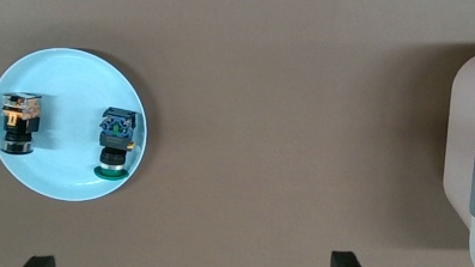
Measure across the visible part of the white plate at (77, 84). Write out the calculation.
True size ≈ 18.2 cm
Edge pixels: (67, 48), (67, 200)
Size in the image = 200 - 48 = 152 px
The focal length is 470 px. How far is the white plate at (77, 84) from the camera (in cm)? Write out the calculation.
Depth = focal length · true size / size in the image = 470 · 18.2 / 152 = 56.3 cm
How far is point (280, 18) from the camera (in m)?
0.508
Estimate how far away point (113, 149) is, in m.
0.526
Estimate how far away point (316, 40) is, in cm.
51.2
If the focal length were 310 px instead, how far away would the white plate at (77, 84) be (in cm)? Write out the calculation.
Depth = focal length · true size / size in the image = 310 · 18.2 / 152 = 37.1 cm
